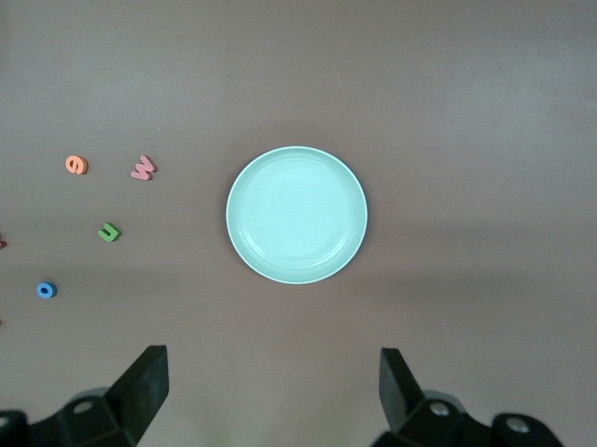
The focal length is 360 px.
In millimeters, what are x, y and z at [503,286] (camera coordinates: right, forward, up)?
(312, 552, -95)

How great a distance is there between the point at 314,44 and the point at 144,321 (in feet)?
1.598

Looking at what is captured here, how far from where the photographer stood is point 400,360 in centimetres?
13.4

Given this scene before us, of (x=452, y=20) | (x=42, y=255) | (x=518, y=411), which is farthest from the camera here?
(x=518, y=411)

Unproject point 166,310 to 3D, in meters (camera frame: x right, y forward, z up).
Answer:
(-0.212, 0.566, -0.135)

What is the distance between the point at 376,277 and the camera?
55.0 cm

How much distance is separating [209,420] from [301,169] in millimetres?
451

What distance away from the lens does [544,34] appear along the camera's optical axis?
47.7 cm

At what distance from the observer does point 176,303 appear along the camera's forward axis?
563mm

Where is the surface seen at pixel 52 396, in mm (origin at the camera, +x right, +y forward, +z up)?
(-418, 602, -289)

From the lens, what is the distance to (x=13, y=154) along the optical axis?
20.31 inches

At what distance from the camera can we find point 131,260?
549 mm

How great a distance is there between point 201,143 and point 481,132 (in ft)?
1.295

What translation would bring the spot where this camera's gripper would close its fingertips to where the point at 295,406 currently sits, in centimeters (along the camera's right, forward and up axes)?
(0.1, 43.8, -24.5)

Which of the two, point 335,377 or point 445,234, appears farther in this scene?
point 335,377

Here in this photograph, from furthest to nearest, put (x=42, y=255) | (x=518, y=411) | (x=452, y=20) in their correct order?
1. (x=518, y=411)
2. (x=42, y=255)
3. (x=452, y=20)

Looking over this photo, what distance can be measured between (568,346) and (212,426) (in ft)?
1.968

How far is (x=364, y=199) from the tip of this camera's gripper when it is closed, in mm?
363

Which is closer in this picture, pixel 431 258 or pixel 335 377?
pixel 431 258

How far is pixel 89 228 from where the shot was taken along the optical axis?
539mm

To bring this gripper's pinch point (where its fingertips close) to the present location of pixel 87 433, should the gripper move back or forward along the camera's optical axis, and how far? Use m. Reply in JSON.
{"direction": "back", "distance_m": 0.069}

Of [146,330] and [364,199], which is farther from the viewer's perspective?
[146,330]

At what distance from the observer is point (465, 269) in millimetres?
547

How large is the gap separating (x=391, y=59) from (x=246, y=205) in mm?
282

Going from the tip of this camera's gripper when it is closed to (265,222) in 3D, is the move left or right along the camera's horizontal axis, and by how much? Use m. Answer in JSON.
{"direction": "left", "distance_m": 0.041}

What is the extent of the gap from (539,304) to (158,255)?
0.594 m

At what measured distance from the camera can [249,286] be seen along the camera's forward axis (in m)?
0.556
